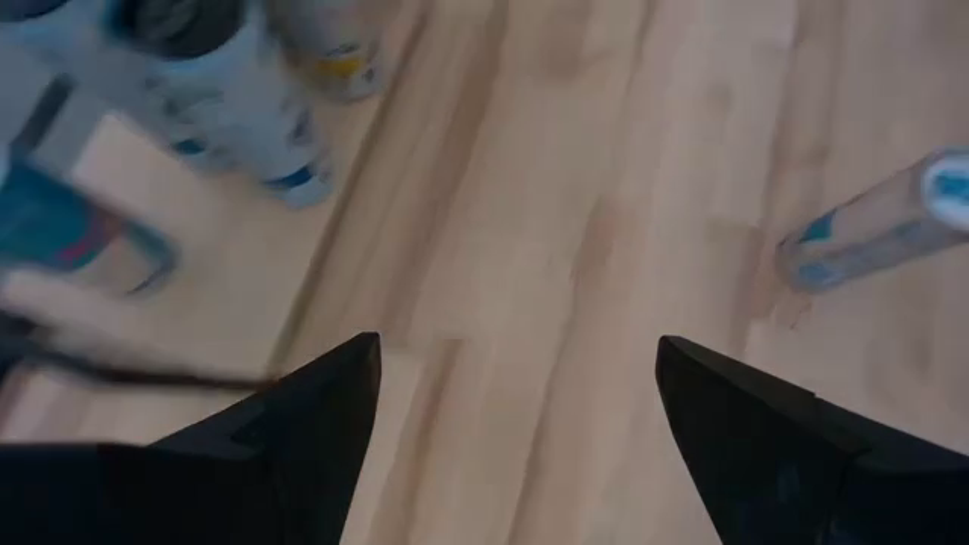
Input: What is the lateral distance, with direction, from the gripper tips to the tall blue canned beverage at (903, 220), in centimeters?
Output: 22.4 cm right, roughly.
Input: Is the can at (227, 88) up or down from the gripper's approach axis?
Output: It's up.
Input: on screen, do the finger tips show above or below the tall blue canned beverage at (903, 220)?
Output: The finger tips appear below the tall blue canned beverage at (903, 220) in the image.
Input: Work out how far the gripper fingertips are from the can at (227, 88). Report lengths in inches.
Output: I estimate 7.9 in.
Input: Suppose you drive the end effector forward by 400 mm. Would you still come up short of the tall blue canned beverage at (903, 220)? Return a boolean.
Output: False
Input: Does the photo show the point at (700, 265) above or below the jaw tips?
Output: In the photo, the point at (700, 265) is above the jaw tips.
